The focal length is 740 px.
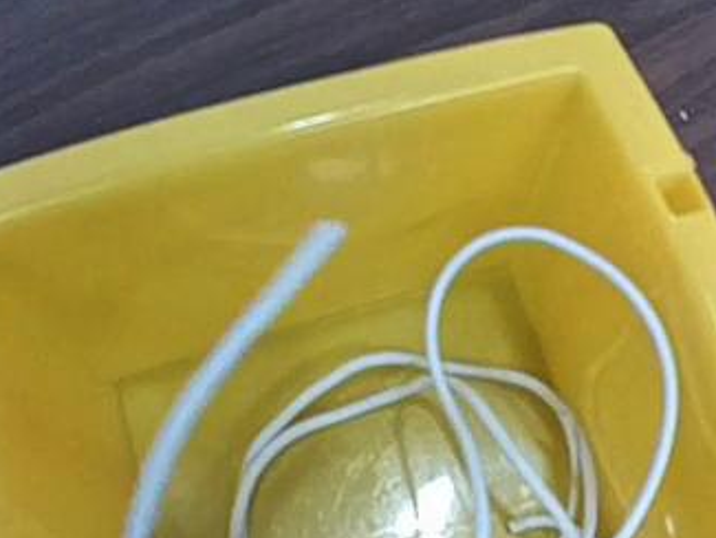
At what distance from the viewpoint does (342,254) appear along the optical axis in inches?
5.60

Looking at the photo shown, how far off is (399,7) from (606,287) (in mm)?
133

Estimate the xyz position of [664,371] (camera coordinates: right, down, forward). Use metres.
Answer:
(0.047, 0.016, 0.107)

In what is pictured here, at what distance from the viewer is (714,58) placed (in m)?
0.21

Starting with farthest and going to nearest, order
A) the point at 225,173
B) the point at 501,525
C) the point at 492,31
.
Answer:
the point at 492,31 > the point at 501,525 > the point at 225,173

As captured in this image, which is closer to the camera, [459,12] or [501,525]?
[501,525]

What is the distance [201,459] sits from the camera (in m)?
0.16

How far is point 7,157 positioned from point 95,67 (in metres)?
0.04

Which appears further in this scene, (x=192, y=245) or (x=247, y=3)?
(x=247, y=3)

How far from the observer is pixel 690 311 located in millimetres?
99

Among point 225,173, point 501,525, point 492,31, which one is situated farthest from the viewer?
point 492,31

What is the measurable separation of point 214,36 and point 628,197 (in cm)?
15.1

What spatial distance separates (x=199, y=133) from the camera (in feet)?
0.35

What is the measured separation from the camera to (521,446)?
160 mm

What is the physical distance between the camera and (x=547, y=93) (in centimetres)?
11.4

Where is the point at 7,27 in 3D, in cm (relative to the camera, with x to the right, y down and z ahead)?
(-11.9, -8.1, 22.4)

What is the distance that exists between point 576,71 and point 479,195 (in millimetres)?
32

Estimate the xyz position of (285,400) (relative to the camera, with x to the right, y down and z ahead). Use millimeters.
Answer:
(-17, 30, 168)

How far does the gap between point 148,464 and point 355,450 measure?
0.05 metres

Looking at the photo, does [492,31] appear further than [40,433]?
Yes

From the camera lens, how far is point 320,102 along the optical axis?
0.357ft

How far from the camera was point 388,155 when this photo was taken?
117mm
